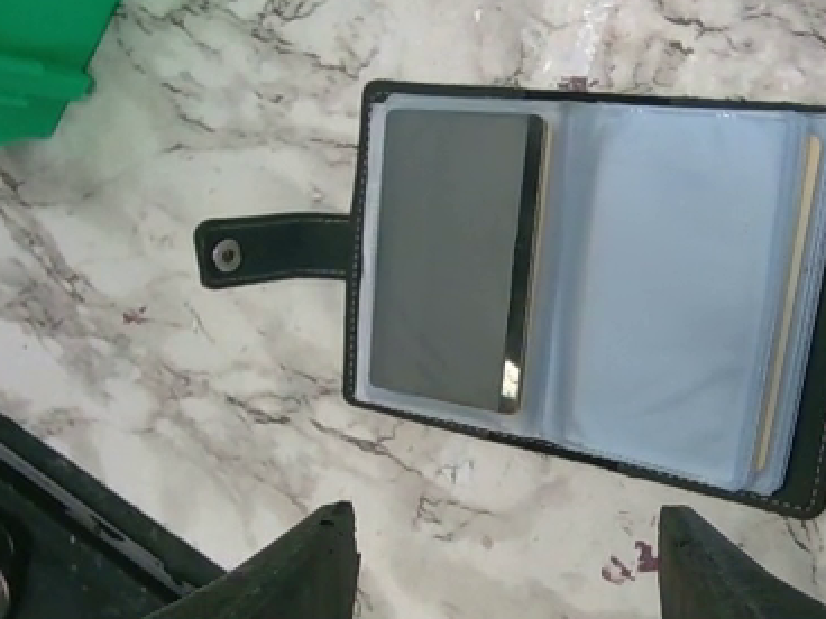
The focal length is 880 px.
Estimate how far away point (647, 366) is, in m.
0.238
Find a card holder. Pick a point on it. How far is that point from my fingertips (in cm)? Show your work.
Where the fingertips would meet: at (504, 527), depth ~ 14.9 cm
Card holder: at (609, 281), depth ~ 24.0 cm
Ahead = object depth - fingertip depth = 24.0 - 14.9 = 9.1 cm
Right of the fingertips ~ 2.5 cm
Down from the fingertips ~ -5.5 cm
Straight-line distance = sqrt(ahead**2 + right**2 + down**2) = sqrt(9.1**2 + 2.5**2 + (-5.5)**2) = 10.9 cm
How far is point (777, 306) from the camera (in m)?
0.220
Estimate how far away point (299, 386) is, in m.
0.310
